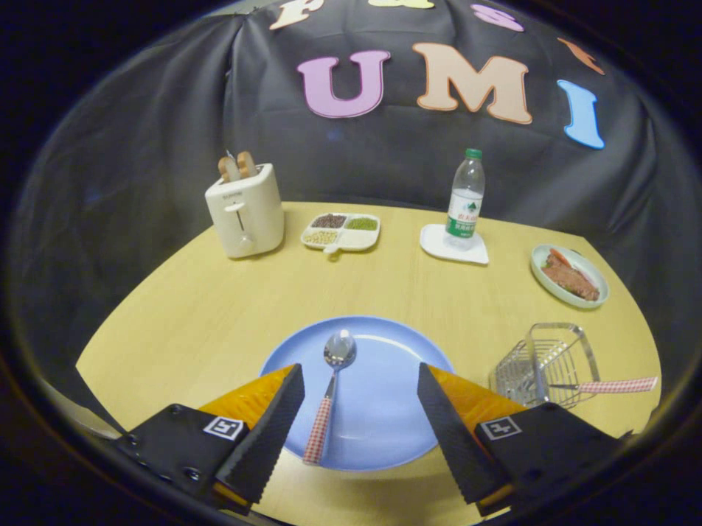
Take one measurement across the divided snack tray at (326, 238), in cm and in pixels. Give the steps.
Actual size ~ 16.0 cm
Edge pixels: (302, 232), (378, 232)
Size in pixels = 378 - 302 = 76 px
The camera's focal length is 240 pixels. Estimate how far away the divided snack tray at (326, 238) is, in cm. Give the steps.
Depth = focal length * actual size / size in pixels = 240 * 16.0 / 76 = 50.5 cm
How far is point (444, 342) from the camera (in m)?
0.289
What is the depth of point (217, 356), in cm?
26.4
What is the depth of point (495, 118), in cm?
43.9
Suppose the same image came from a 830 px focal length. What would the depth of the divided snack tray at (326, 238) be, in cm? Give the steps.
Depth = focal length * actual size / size in pixels = 830 * 16.0 / 76 = 174.7 cm
